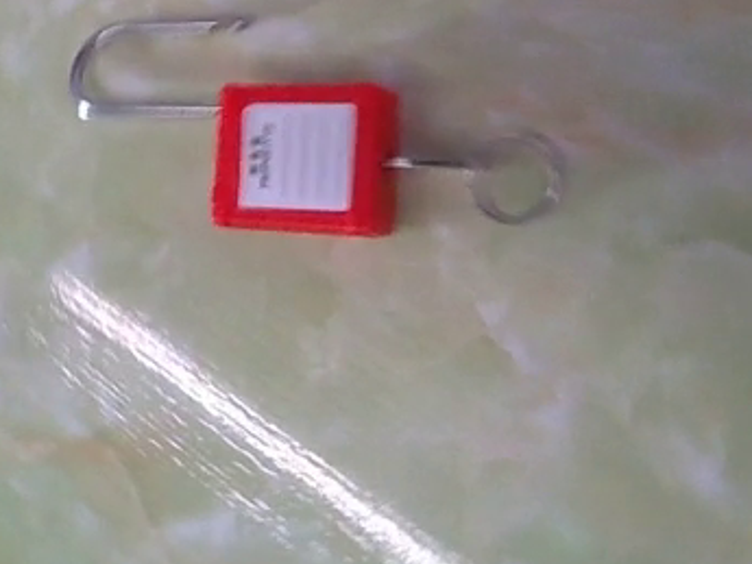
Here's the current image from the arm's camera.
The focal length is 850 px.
Best lateral move for the gripper to clear the key at (x=421, y=164): left.
Relative to the shackle at (x=149, y=59), the gripper is on the right.
In the image, the red padlock at (x=306, y=157) is, relative to the shackle at (x=149, y=59), on the right.
The vertical direction in the picture that takes the red padlock at (x=306, y=157) to the shackle at (x=149, y=59) is up.
Vertical direction in the photo, the shackle at (x=149, y=59) to the key at (x=421, y=164): down.
